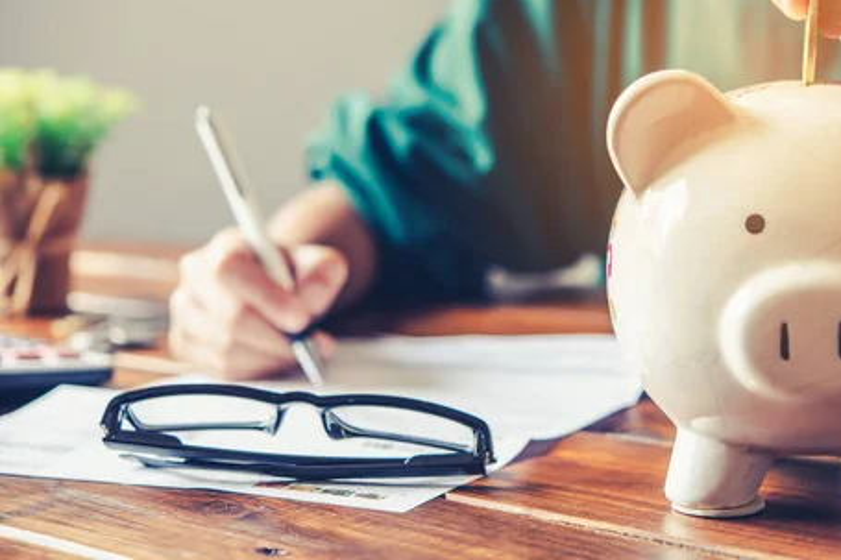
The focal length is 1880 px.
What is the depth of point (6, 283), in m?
0.968
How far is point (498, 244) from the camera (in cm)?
105.1
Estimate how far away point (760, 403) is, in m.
0.554
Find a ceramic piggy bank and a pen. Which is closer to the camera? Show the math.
Ceramic piggy bank: at (810, 276), depth ≈ 53.9 cm
Pen: at (252, 224), depth ≈ 81.3 cm
Comparison: 53.9 < 81.3
Answer: ceramic piggy bank
